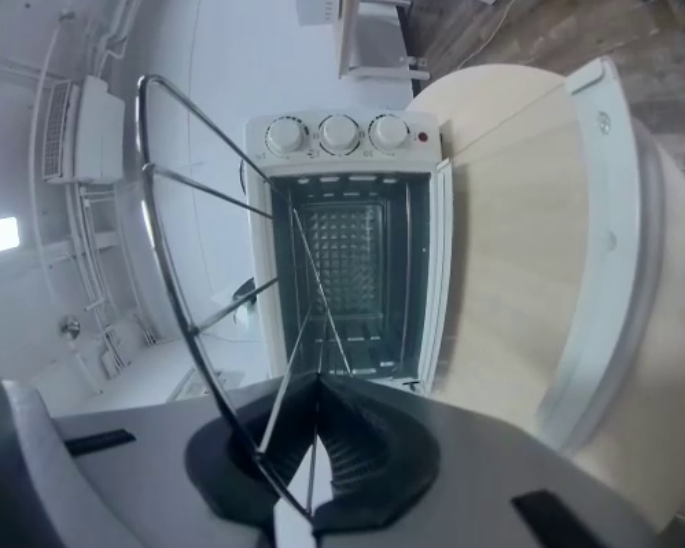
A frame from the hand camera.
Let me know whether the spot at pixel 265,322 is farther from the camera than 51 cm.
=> No.
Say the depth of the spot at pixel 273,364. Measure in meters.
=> Somewhere near 0.289 m.
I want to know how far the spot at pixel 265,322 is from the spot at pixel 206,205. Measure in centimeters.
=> It's about 191.1 cm.
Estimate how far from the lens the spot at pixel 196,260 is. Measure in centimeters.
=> About 177.3 cm from the camera.
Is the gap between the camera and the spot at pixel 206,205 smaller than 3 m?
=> Yes.
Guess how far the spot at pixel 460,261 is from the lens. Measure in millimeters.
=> 258 mm.
